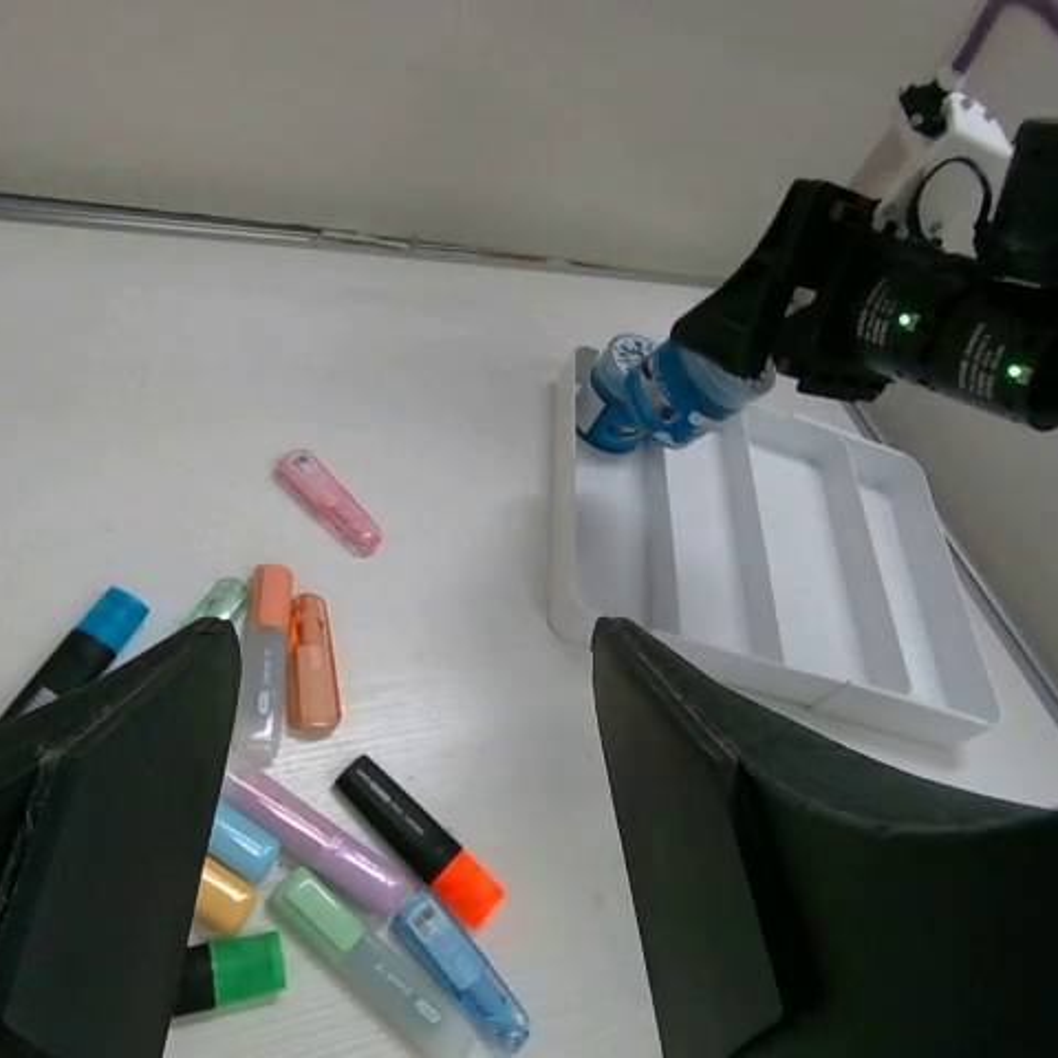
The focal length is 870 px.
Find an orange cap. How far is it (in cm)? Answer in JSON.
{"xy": [468, 887], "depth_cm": 43.2}
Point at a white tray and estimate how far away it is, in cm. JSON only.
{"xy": [776, 545], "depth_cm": 68.4}
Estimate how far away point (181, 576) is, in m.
0.493
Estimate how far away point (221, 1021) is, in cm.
37.4
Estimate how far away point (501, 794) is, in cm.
48.4
